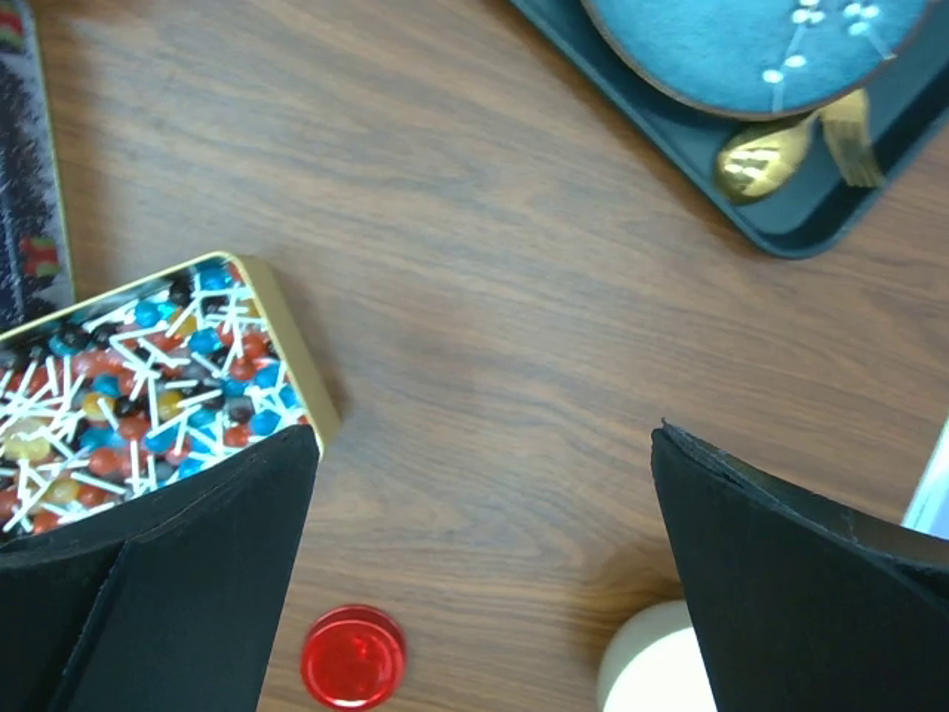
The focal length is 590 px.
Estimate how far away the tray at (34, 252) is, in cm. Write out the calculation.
Physical span ~ 14.1 cm
Edges: (37, 45), (37, 316)
Span in pixels = 316 - 45 = 271 px
Distance = focal length * physical span / span in pixels = 590 * 14.1 / 271 = 30.7 cm
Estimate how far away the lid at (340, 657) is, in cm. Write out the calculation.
Physical span ~ 6.2 cm
Edges: (301, 657), (405, 657)
Span in pixels = 405 - 301 = 104 px
Distance = focal length * physical span / span in pixels = 590 * 6.2 / 104 = 35.2 cm
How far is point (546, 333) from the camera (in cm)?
34.2
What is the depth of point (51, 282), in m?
0.296
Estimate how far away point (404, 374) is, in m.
0.339
